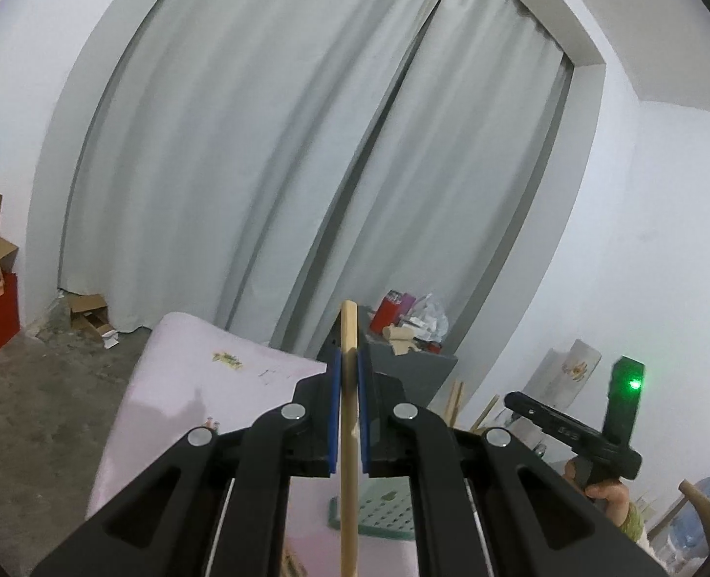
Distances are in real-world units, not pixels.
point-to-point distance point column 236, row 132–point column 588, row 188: 168.7 cm
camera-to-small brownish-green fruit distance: not in view
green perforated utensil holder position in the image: column 387, row 512
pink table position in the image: column 186, row 384
